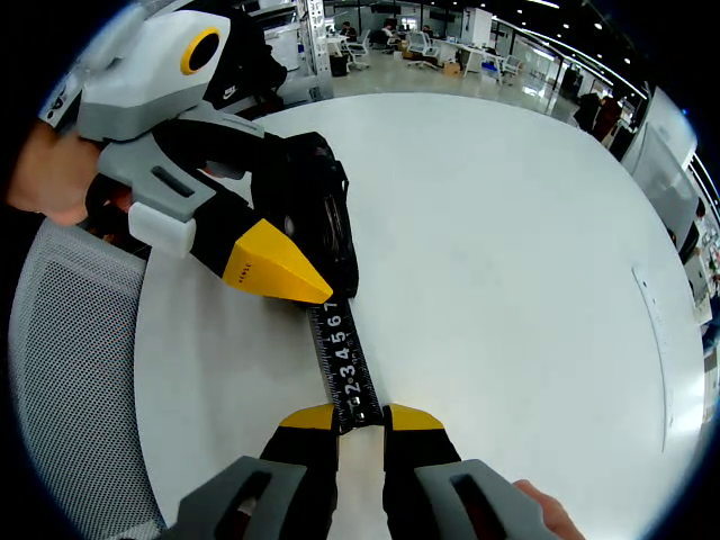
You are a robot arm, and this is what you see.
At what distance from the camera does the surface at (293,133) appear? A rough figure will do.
Roughly 29 cm
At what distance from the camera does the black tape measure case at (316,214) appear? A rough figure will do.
Roughly 12 cm
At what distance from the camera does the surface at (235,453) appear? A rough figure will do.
Roughly 11 cm
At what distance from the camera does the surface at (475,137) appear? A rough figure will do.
Roughly 25 cm
